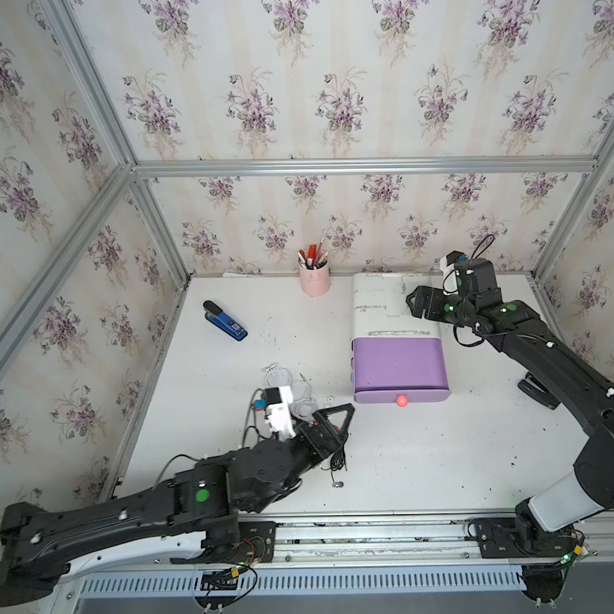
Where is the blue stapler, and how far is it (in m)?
(215, 314), 1.071 m
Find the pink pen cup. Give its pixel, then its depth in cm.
(315, 280), 111.6 cm
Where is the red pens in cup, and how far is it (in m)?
(311, 258), 1.131 m
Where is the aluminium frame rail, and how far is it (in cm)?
(142, 169), 94.9 cm
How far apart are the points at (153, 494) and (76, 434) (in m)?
0.43
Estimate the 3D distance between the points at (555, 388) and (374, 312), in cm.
41.0
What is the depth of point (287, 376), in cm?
98.9
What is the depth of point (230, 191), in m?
1.04
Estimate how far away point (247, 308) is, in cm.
128.4
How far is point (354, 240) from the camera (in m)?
1.18
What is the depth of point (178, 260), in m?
1.20
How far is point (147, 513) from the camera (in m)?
0.48
